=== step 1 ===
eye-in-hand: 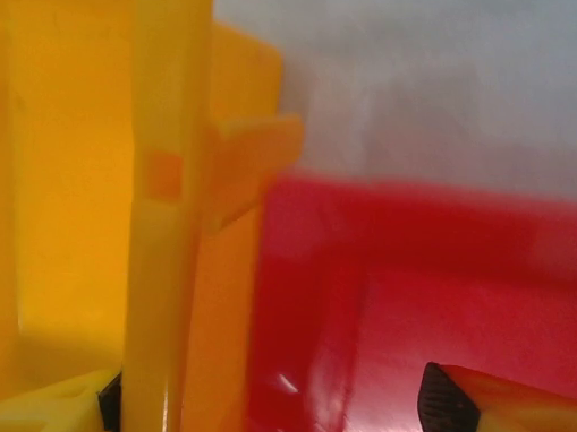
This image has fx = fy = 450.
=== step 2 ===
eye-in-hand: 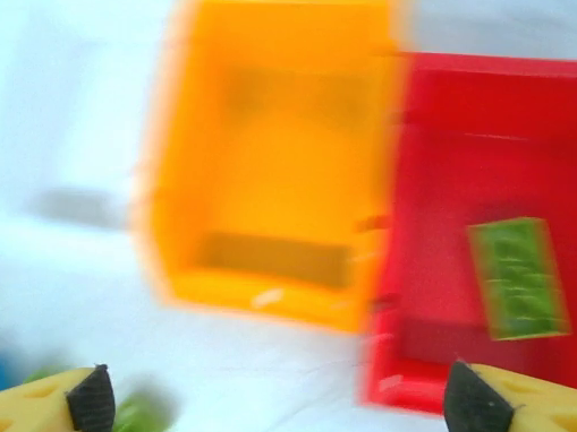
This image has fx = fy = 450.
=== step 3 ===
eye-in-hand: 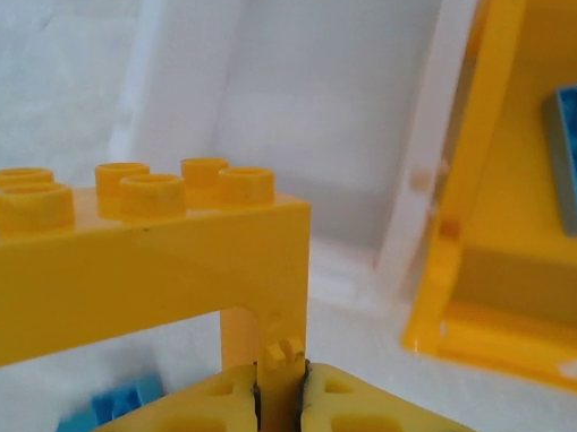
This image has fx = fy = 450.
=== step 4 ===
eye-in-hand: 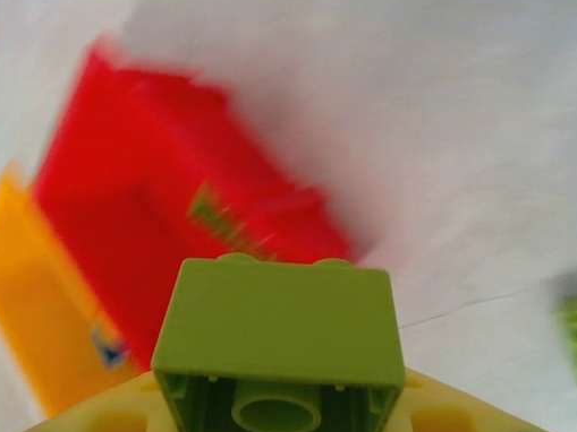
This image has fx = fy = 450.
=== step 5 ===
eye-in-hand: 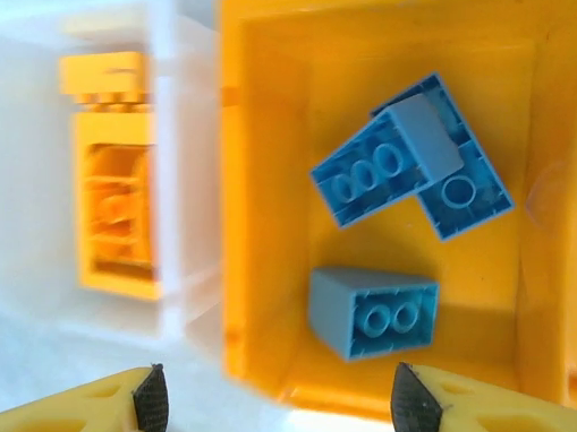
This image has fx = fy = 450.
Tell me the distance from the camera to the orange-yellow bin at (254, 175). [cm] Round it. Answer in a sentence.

The estimated depth of the orange-yellow bin at (254, 175) from the camera is 17 cm.

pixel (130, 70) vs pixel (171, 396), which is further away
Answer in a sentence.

Of pixel (130, 70) and pixel (171, 396), the one farther from the camera is pixel (171, 396).

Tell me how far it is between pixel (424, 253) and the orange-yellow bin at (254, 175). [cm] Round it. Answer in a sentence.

The vector from pixel (424, 253) to the orange-yellow bin at (254, 175) has a length of 10 cm.

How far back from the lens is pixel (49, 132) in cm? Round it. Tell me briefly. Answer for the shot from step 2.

The depth of pixel (49, 132) is 34 cm.

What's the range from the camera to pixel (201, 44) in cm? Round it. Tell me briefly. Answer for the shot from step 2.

The z-distance from the camera to pixel (201, 44) is 26 cm.

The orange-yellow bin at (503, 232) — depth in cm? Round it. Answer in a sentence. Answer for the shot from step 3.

The distance between the lens and the orange-yellow bin at (503, 232) is 21 cm.

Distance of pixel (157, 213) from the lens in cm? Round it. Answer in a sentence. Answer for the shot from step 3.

The estimated depth of pixel (157, 213) from the camera is 7 cm.

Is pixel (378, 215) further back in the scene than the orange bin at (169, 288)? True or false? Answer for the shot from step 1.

true

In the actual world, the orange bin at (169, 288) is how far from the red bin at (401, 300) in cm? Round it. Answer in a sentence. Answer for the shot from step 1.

The distance separating the orange bin at (169, 288) and the red bin at (401, 300) is roughly 8 cm.

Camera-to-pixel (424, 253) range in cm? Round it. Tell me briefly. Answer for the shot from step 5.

Pixel (424, 253) is at a depth of 21 cm.

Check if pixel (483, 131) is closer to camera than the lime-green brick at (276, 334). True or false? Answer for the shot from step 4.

false

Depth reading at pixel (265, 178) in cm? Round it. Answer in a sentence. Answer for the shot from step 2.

Seen from the camera, pixel (265, 178) lies at a depth of 30 cm.

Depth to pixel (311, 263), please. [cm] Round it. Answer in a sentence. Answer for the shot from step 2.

The estimated depth of pixel (311, 263) from the camera is 29 cm.

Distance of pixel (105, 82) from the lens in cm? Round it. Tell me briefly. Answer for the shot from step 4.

Pixel (105, 82) sits 23 cm from the camera.

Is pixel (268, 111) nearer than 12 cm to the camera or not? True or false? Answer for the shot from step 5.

false

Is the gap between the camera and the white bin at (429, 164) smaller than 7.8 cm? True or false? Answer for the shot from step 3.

false

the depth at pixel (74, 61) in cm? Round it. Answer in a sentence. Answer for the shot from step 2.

From where the picture was taken, pixel (74, 61) is about 34 cm away.

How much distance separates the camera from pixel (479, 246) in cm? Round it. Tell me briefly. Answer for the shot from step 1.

The camera sees pixel (479, 246) at a depth of 13 cm.

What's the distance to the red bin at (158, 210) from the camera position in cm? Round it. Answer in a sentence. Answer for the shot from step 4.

The estimated depth of the red bin at (158, 210) from the camera is 32 cm.

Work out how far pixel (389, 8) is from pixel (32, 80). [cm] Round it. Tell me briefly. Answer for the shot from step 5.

Pixel (389, 8) and pixel (32, 80) sit about 18 cm from each other.

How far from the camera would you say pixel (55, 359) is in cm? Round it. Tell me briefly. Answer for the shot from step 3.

The photo places pixel (55, 359) at a depth of 26 cm.

